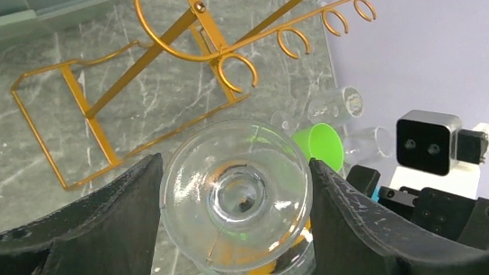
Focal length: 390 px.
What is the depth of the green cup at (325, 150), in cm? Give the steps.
Actual span ≈ 8.4 cm
Edges: (309, 127), (339, 170)
Span in pixels = √((339 - 309)² + (170 - 127)²) = 52 px
Depth = focal length · actual span / span in pixels = 390 · 8.4 / 52 = 63.0 cm
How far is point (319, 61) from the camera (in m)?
0.95
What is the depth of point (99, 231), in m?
0.08
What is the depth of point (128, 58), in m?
0.62
